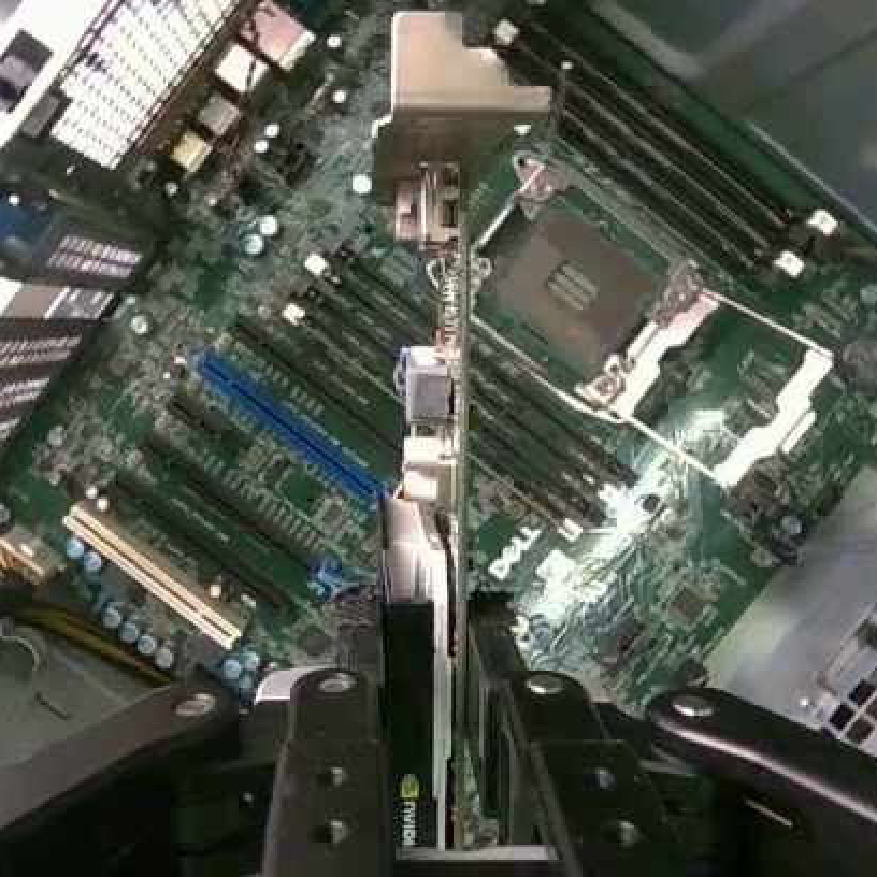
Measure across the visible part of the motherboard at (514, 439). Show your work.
Physical size ~ 30.1 cm
Opposite edges: (144, 166), (743, 609)
Size in pixels = sqrt((743 - 144)**2 + (609 - 166)**2) = 745 px
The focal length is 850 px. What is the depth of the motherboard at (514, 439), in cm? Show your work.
Depth = focal length * physical size / size in pixels = 850 * 30.1 / 745 = 34.3 cm
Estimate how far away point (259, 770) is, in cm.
9.7
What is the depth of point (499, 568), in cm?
35.1
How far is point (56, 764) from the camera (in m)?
0.087
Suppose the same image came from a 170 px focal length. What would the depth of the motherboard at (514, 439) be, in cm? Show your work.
Depth = focal length * physical size / size in pixels = 170 * 30.1 / 745 = 6.9 cm
